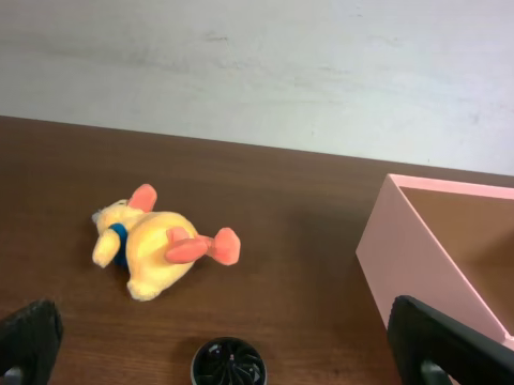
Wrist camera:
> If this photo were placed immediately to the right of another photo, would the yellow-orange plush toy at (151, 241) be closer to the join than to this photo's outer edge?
yes
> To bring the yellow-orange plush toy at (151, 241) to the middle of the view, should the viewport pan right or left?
left
